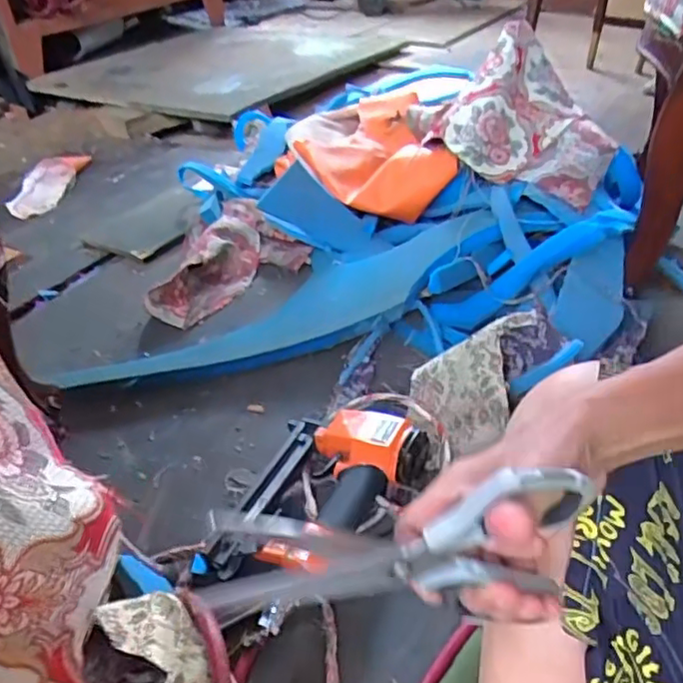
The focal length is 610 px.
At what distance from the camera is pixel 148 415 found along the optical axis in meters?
0.755

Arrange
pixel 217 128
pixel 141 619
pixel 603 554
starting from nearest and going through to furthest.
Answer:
pixel 603 554
pixel 141 619
pixel 217 128

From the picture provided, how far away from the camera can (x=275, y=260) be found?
0.978m

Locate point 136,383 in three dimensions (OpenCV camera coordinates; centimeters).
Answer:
(-26.3, 5.4, 77.7)

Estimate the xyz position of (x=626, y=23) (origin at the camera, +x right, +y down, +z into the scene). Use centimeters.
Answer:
(99.8, -111.3, 212.0)

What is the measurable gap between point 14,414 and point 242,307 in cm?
53.9

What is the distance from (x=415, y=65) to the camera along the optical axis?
1.981 m

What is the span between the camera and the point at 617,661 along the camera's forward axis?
39.6cm

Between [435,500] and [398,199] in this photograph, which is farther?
[398,199]

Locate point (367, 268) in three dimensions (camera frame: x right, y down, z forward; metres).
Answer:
(0.038, -0.105, 0.865)

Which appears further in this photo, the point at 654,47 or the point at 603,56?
the point at 603,56

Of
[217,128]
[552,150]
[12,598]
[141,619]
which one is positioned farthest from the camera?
[217,128]

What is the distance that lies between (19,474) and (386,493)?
37.1 cm

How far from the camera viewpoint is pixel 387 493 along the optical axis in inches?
24.68

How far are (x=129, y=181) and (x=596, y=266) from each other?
3.291 feet

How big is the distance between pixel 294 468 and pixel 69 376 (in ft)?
1.135

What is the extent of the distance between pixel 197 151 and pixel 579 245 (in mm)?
1075

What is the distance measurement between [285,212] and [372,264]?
0.163 metres

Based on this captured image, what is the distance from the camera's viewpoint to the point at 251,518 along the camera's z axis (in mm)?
605

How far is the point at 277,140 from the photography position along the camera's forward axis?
3.775 ft

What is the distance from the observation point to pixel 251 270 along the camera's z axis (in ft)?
3.159

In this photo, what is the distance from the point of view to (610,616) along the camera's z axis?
0.401m

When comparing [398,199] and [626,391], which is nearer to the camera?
[626,391]
